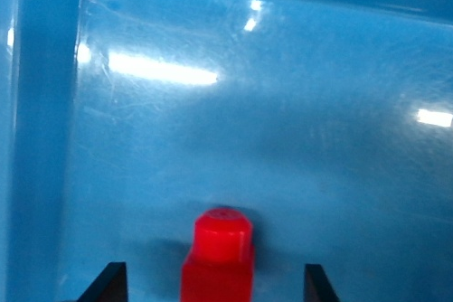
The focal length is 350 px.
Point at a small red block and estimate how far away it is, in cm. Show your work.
Position in the image: (216, 289)
Endpoints: (181, 273), (252, 280)
Apparent size = √((252 - 181)² + (280 - 273)²) = 71 px
Physical size ≈ 3.1 cm
Depth = focal length · physical size / apparent size = 350 · 3.1 / 71 = 15.3 cm
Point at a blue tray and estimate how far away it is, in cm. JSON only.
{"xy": [34, 117], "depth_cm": 15.9}
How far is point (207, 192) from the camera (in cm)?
17.7
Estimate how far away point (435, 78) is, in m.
0.161
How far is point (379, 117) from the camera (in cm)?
16.6
